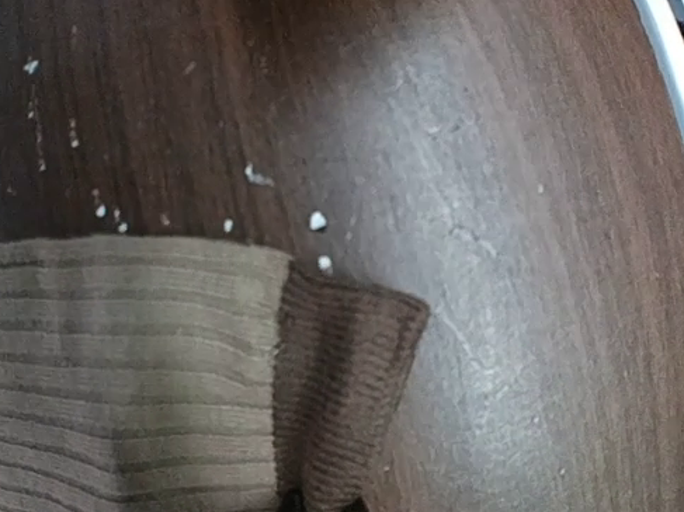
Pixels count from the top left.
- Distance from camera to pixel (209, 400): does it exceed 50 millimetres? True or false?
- true
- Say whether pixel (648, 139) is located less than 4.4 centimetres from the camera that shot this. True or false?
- false
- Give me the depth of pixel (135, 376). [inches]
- roughly 3 inches
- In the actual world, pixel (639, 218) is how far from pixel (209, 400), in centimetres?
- roughly 11 centimetres
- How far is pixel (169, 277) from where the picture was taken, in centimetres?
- roughly 9 centimetres
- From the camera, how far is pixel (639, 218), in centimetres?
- roughly 10 centimetres
